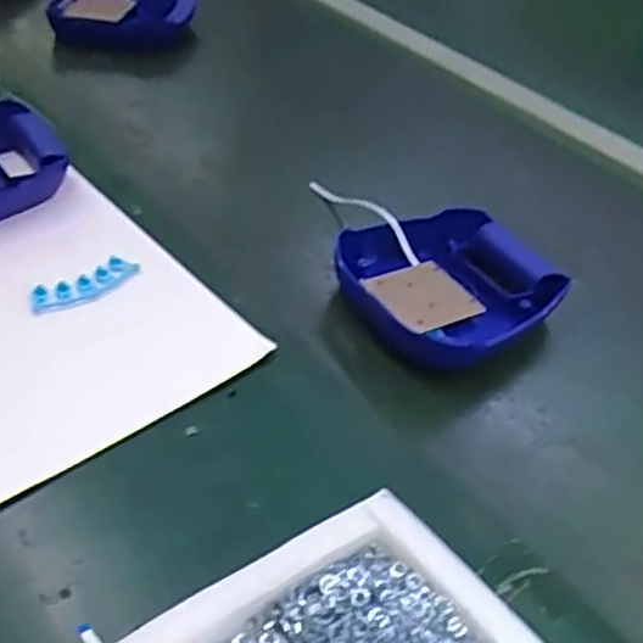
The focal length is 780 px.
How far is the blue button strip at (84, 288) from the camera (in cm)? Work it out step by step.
Endpoints: (30, 306), (139, 264)
Real span ≈ 10.0 cm
Span in the image = √((139 − 30)² + (306 − 264)²) = 117 px
Distance = focal length × real span ÷ span in the image = 780 × 10.0 ÷ 117 = 66.7 cm
